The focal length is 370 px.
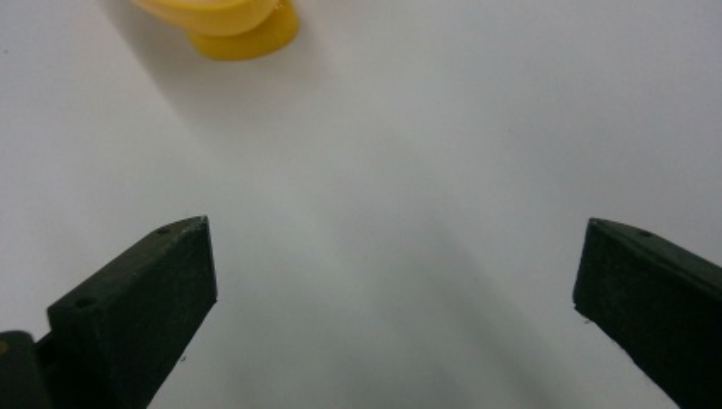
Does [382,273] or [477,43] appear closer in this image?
[382,273]

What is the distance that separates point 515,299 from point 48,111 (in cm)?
21.1

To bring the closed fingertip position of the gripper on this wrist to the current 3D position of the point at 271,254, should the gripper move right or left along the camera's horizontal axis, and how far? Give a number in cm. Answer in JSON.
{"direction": "left", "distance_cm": 4.4}

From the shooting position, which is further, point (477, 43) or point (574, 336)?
point (477, 43)

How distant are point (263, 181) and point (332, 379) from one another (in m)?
0.081

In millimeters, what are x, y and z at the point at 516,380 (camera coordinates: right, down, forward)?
(57, 64, 134)

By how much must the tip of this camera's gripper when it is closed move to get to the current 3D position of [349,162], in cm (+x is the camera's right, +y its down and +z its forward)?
(-1.3, -2.4, 4.2)

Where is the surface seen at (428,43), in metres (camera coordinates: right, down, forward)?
(0.031, -0.073, 0.169)

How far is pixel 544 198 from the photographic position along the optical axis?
151 millimetres

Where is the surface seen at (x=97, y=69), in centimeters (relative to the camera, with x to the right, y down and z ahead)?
(-11.9, -6.1, 16.6)

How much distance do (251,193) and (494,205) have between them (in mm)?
99

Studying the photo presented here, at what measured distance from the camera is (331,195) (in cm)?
15.1

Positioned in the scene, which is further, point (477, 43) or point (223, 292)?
point (477, 43)

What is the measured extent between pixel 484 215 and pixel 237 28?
0.384 feet

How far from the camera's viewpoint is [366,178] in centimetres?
15.3

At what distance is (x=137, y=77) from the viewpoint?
6.49 inches

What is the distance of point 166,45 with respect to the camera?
6.66 inches

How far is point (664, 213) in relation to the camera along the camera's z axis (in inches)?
5.86

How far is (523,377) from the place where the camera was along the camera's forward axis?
0.134 metres

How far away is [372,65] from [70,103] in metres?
0.134

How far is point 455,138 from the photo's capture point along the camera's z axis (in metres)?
0.157

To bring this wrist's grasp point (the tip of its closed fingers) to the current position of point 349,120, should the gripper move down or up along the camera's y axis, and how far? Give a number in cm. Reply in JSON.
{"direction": "up", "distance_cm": 4.3}

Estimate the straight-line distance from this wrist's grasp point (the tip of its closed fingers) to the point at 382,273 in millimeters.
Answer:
37

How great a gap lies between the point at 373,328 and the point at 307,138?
0.081m

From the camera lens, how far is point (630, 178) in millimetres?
153
